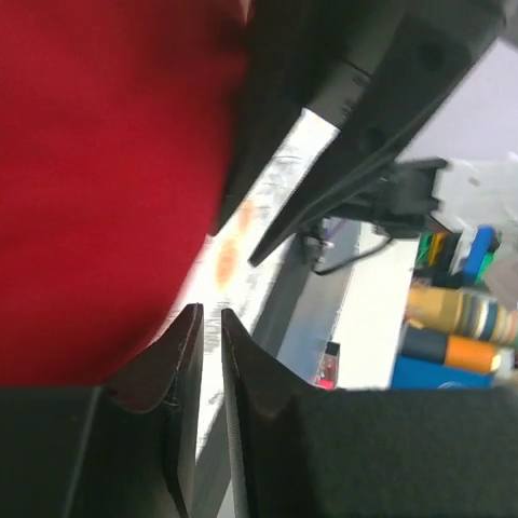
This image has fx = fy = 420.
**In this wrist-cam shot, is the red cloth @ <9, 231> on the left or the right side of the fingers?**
left

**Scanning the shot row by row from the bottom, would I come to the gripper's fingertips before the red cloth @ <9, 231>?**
yes

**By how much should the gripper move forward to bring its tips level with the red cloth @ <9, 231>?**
0.01 meters

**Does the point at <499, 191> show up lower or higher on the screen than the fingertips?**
higher

